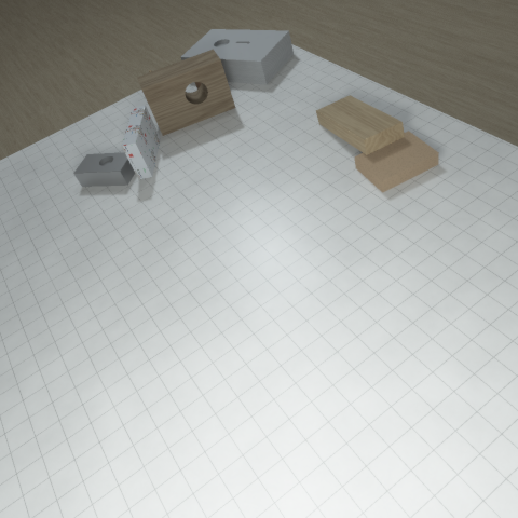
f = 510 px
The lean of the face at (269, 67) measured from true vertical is 0°.
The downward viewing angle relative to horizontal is 45°.
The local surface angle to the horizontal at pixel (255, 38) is 0°.
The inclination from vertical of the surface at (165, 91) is 0°.
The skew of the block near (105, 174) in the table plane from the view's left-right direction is 14°.
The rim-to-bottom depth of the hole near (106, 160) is 0.3 inches.
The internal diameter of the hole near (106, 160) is 0.9 inches.
